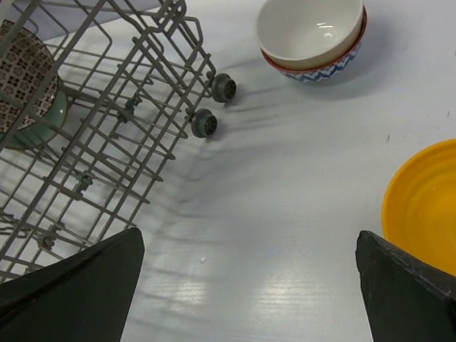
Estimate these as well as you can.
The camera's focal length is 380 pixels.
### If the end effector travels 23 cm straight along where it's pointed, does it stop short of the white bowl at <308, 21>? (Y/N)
Y

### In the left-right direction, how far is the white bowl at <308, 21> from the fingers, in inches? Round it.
Right 2 in

